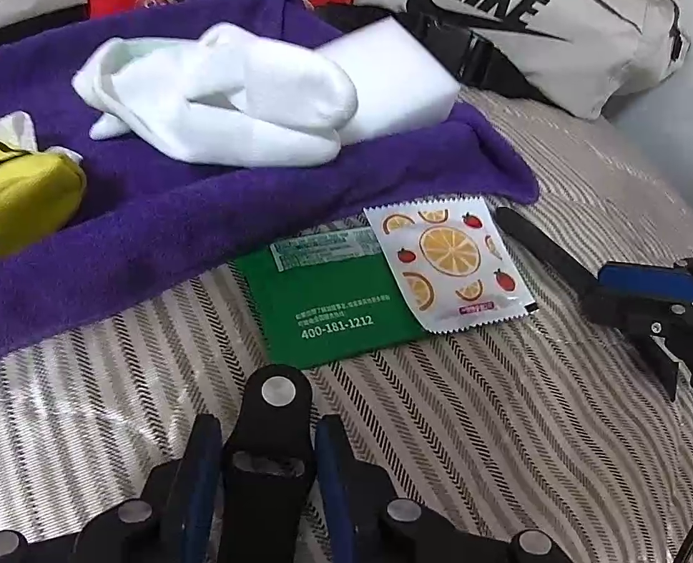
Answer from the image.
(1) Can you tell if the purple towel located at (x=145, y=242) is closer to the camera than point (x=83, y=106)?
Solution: yes
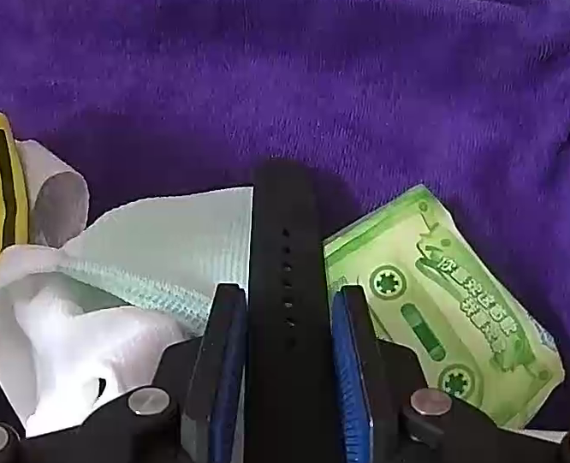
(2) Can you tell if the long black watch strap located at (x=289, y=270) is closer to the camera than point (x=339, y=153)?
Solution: yes
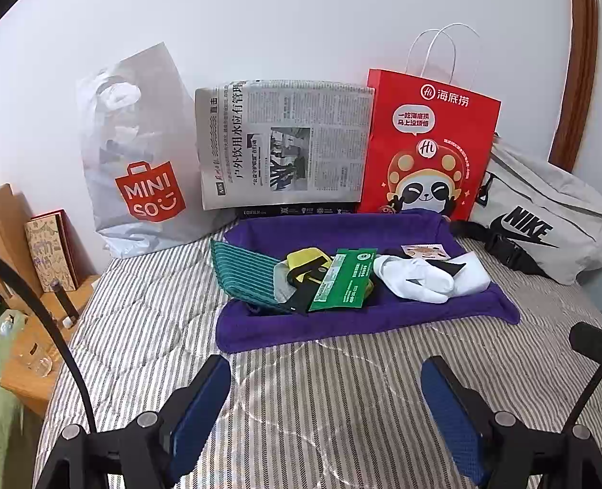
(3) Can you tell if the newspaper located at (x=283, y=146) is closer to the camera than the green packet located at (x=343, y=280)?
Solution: no
